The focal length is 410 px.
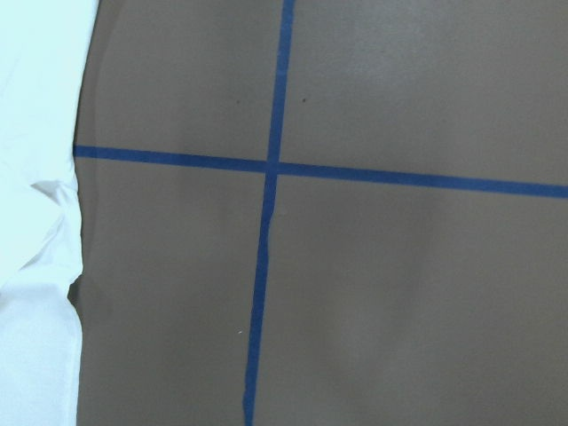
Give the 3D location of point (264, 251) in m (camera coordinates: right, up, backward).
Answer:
(-0.017, -0.032, -0.331)

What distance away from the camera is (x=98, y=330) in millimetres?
340

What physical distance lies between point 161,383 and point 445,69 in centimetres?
34.0

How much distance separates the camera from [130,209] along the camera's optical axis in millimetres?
342

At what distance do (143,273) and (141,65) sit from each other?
0.175 meters

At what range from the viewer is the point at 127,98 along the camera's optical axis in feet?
1.134

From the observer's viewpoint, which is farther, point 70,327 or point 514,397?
point 70,327

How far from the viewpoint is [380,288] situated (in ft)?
1.058

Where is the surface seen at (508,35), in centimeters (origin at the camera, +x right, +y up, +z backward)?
(17.6, 13.8, -32.2)

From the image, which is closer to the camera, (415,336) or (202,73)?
(415,336)

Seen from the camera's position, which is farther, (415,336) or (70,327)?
(70,327)

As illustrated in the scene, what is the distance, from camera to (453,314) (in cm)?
31.7

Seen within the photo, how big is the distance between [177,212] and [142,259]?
0.160 feet

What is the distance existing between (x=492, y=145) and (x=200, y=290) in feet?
0.847

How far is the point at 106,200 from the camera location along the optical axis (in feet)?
1.128

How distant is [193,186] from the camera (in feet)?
1.109

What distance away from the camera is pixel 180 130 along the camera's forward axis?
341mm

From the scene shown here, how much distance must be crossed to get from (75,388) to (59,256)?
0.362ft

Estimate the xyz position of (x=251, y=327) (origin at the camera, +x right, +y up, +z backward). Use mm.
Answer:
(-27, -93, -330)

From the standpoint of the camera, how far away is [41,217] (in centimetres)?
34.1

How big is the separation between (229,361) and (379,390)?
0.120 m
